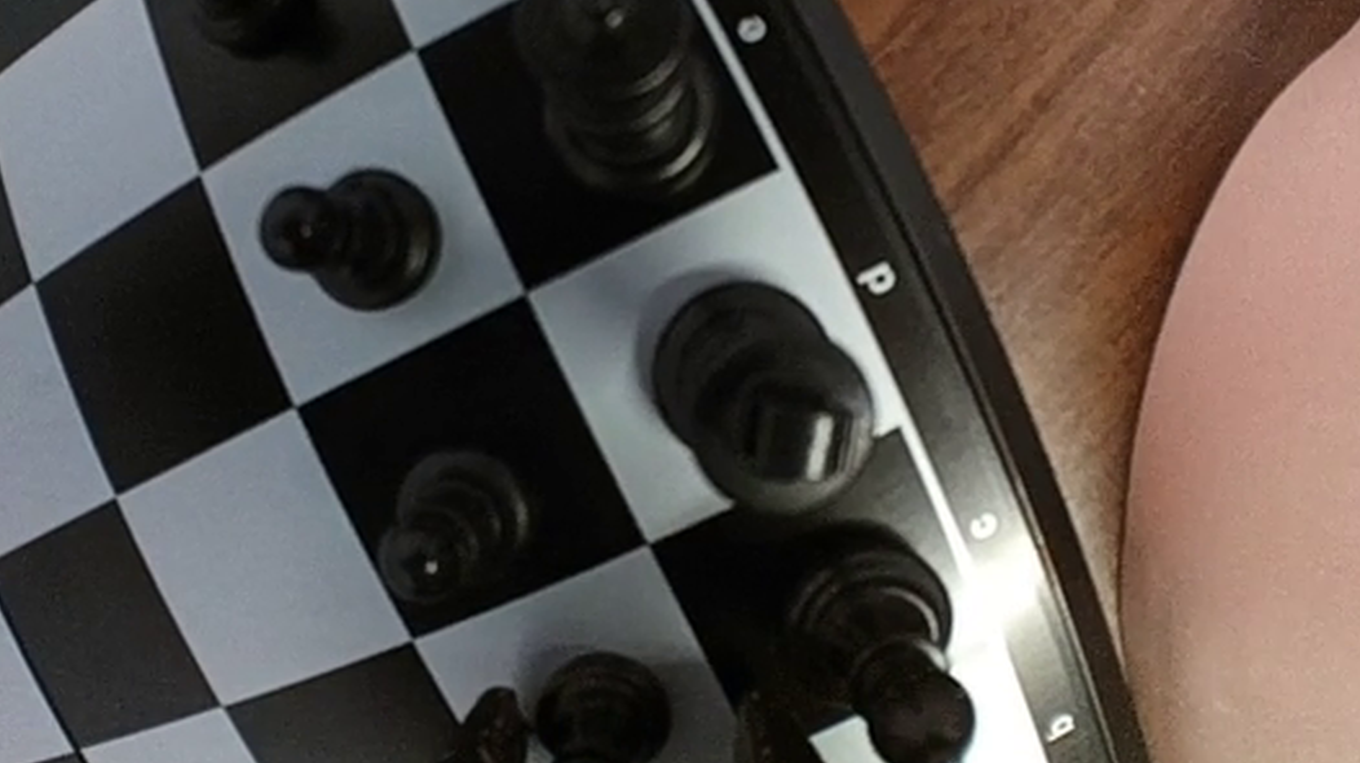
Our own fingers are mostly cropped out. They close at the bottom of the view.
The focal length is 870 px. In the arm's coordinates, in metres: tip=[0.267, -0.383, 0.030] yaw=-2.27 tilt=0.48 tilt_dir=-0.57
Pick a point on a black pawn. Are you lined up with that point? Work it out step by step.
Black pawn: at (603, 707)
Where the gripper would land: (633, 727)
Gap right in the image ≈ -0.003 m
Gap up in the image ≈ 0.005 m
Image right, in the arm's axes = (cos(yaw), sin(yaw)) = (cos(-2.27), sin(-2.27)) = (-0.644, -0.765)
Image up, in the arm's axes = (-sin(yaw), cos(yaw)) = (0.765, -0.644)
Move = gap right * image right + gap up * image up = -0.003 * (-0.644, -0.765) + 0.005 * (0.765, -0.644) = (0.006, -0.001) m
Goal = tip + move = (0.267, -0.383) + (0.006, -0.001) = (0.273, -0.384) m
Length of the move = sqrt(0.006^2 + (-0.001)^2) = 0.006 m
Lined up (within 0.02 m)? 0.006 < 0.02, so yes
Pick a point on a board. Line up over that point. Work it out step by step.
Board: at (91, 459)
Where the gripper would land: (633, 727)
Gap right in the image ≈ -0.073 m
Gap up in the image ≈ 0.028 m
Image right, in the arm's axes = (cos(yaw), sin(yaw)) = (cos(-2.27), sin(-2.27)) = (-0.644, -0.765)
Image up, in the arm's axes = (-sin(yaw), cos(yaw)) = (0.765, -0.644)
Move = gap right * image right + gap up * image up = -0.073 * (-0.644, -0.765) + 0.028 * (0.765, -0.644) = (0.068, 0.038) m
Goal = tip + move = (0.267, -0.383) + (0.068, 0.038) = (0.335, -0.345) m
Length of the move = sqrt(0.068^2 + 0.038^2) = 0.078 m
Lined up before the move (within 0.02 m)? 0.078 >= 0.02, so no
